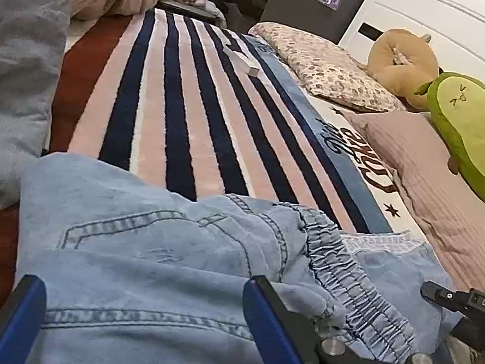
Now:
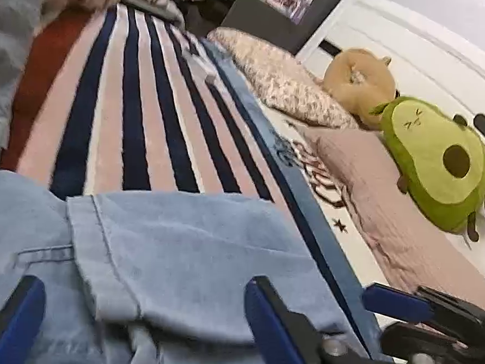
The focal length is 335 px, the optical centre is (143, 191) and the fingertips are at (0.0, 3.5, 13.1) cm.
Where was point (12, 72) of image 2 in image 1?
[49, 78]
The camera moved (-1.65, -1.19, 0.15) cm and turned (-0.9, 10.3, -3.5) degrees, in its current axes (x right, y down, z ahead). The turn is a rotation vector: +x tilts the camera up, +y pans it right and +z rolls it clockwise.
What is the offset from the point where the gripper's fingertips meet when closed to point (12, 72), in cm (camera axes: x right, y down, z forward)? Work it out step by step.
In image 1: (49, 78)
Lens distortion: too large to triangulate
Depth by eye ≈ 28.2 cm
Right of the camera ≈ -12.2 cm
Down from the camera ≈ -11.2 cm
Offset = (right, down, depth) - fingertips = (-12.2, -11.2, 28.2) - (0.0, 3.5, 13.1) = (-12.2, -14.7, 15.1) cm
Would closing now pinch that exact spot? no
